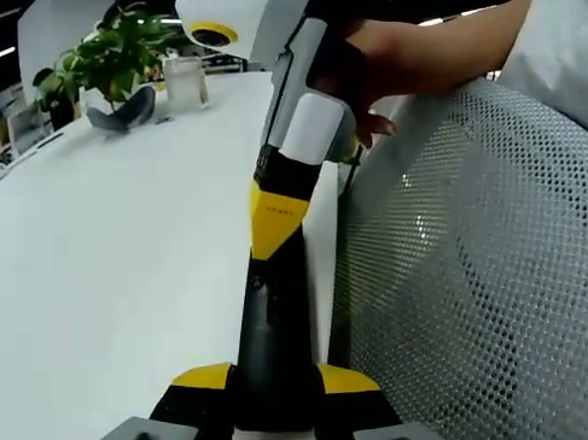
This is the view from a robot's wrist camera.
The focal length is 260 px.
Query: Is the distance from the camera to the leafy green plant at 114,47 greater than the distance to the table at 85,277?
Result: yes
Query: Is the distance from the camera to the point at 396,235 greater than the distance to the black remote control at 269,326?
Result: yes
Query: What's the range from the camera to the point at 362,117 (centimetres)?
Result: 15.9 centimetres
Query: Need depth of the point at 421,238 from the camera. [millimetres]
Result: 132 millimetres
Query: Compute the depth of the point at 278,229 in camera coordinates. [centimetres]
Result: 13.6 centimetres
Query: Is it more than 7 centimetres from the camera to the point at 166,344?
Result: yes
